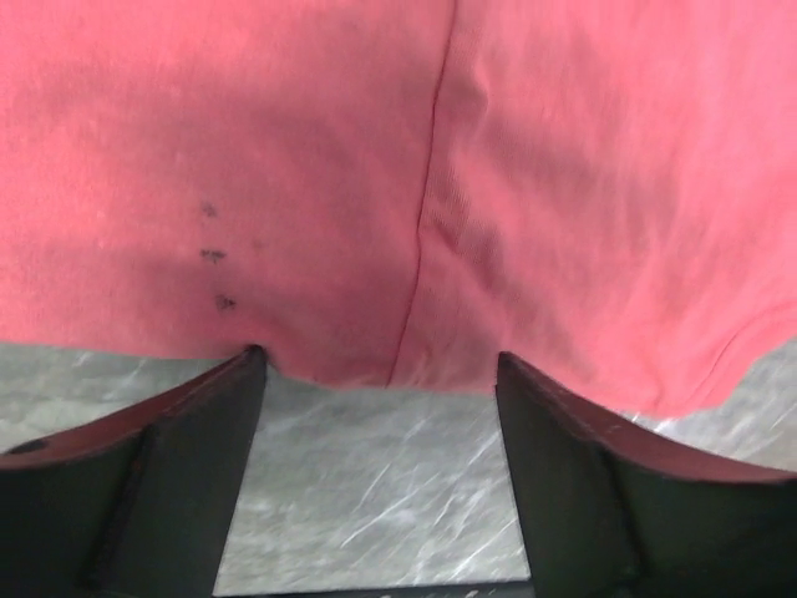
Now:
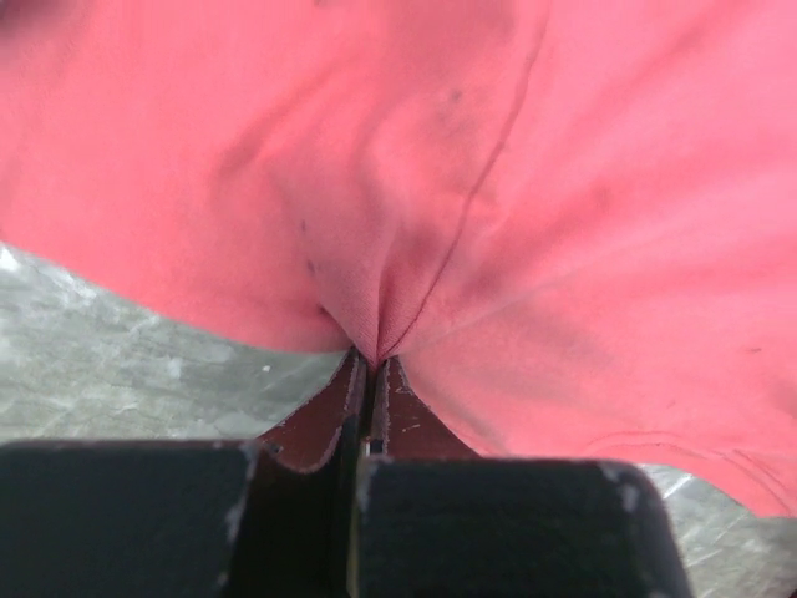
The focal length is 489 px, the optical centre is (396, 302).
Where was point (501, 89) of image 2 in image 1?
out of view
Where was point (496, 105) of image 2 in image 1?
out of view
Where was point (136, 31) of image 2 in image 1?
out of view
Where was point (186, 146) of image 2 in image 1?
out of view
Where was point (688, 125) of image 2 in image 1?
out of view
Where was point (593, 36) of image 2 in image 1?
out of view
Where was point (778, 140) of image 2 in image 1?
out of view
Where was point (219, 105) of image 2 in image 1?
out of view
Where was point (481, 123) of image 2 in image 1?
out of view
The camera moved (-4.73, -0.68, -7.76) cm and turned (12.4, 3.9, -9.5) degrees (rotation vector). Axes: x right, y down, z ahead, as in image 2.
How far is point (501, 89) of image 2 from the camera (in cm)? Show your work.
Match in image 1: out of view, so can't triangulate
Depth by eye ≈ 18.2 cm
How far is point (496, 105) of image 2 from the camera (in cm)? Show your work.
Match in image 1: out of view, so can't triangulate
Depth by eye ≈ 18.4 cm
